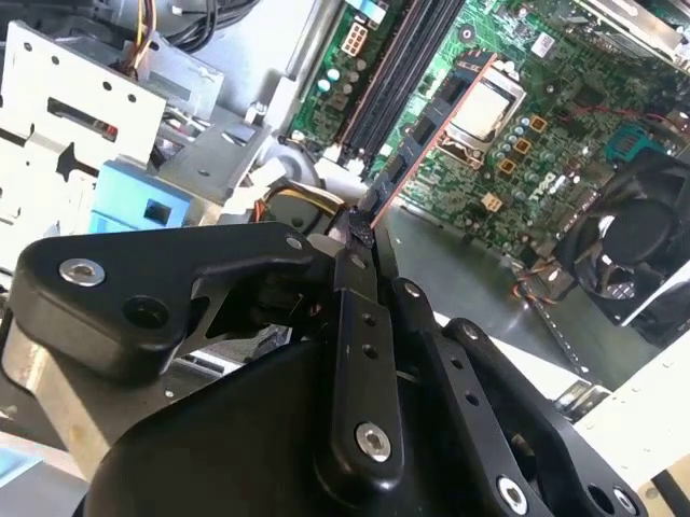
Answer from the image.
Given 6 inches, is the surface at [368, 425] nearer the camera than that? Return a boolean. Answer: true
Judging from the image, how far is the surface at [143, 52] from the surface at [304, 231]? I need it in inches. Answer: 7.1
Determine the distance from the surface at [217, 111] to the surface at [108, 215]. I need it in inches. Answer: 5.8
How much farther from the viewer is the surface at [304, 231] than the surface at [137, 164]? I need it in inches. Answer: 7.4
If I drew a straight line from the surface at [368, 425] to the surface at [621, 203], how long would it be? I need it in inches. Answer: 11.4
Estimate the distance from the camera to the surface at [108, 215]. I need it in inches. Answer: 7.5
